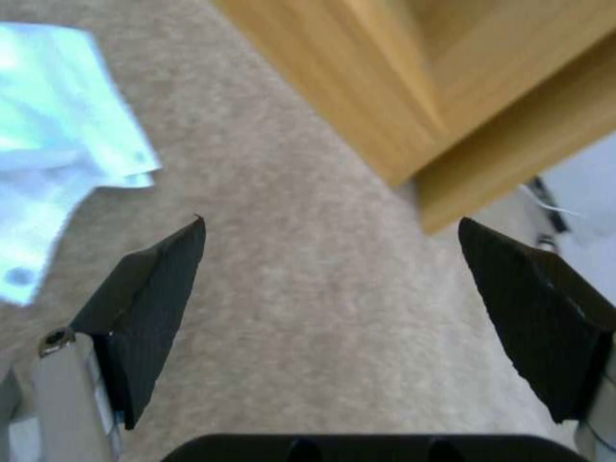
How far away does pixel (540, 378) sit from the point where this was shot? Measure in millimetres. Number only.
86
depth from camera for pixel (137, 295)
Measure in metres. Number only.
0.078
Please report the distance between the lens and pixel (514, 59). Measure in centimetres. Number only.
33.4
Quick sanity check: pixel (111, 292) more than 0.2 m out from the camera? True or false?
false
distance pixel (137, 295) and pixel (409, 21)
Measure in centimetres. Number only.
45.4
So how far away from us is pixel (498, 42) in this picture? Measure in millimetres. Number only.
338
